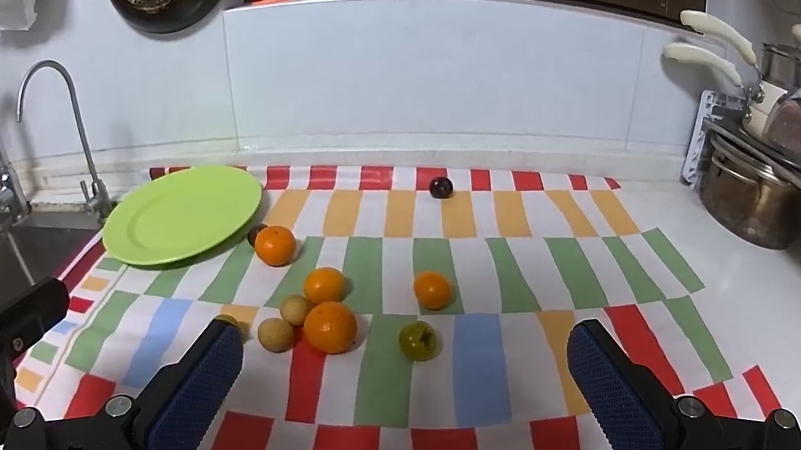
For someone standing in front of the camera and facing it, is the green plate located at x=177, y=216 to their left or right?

right

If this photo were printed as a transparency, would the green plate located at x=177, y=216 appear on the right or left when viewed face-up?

left

